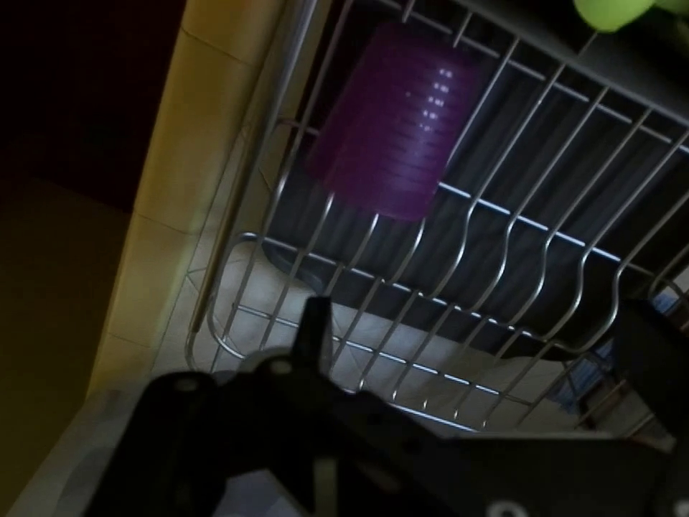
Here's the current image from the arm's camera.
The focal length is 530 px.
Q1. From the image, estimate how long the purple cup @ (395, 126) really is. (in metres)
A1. 0.108 metres.

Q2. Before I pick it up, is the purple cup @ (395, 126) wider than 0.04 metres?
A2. Yes.

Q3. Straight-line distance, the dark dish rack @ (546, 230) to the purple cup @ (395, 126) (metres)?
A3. 0.142 metres.

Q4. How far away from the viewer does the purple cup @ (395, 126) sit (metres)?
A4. 0.293 metres.

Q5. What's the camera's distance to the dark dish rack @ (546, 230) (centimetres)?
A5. 36.7 centimetres.

